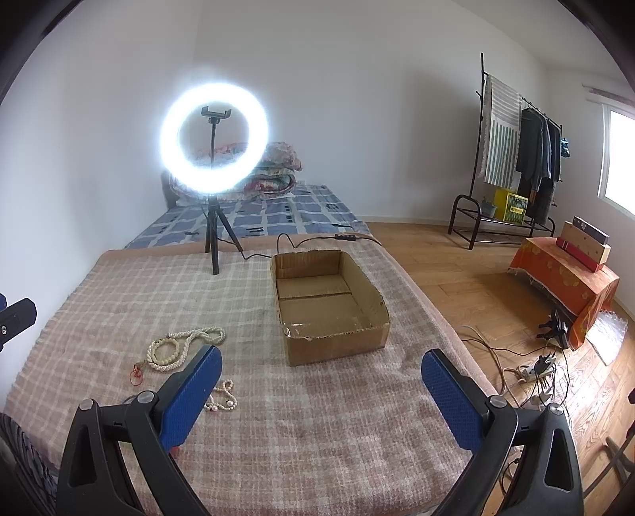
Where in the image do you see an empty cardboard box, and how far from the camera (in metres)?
(330,302), 0.491 metres

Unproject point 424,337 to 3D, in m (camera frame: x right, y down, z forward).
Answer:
(0.191, 0.112, 0.408)

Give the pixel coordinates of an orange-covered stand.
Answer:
(564, 278)

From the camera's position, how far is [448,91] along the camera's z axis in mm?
1437

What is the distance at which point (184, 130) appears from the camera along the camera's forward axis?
127.2cm

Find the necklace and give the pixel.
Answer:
(183,345)

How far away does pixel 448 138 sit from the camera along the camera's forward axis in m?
1.675

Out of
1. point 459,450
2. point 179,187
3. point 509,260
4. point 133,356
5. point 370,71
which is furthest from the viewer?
point 509,260

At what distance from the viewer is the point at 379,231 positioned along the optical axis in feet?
6.025

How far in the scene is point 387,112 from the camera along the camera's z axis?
1534 mm

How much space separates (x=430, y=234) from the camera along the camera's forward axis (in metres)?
1.858

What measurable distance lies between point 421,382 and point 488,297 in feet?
3.603

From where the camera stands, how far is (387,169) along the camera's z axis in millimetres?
1788

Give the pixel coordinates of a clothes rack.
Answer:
(516,159)

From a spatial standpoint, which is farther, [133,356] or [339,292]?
[339,292]

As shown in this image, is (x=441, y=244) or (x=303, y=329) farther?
(x=441, y=244)

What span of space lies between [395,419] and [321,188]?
1.563 metres

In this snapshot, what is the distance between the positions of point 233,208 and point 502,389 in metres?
1.405

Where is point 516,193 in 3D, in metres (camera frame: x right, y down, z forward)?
(1.776, -0.747, 1.569)

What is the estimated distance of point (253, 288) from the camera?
1.746 ft

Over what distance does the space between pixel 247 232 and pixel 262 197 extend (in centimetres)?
51.8
